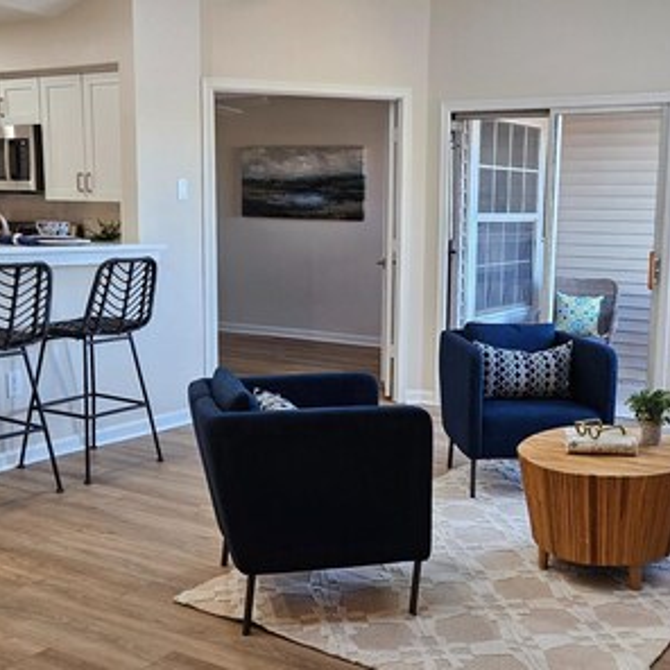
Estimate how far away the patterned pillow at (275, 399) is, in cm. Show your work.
Opposite edges: (253, 397), (297, 406)
Real size: about 15.4 cm
Apparent size = sqrt((297 - 253)^2 + (406 - 397)^2) = 45 px
Focal length: about 940 px
Distance from the camera = focal length * real size / apparent size = 940 * 15.4 / 45 = 321.7 cm
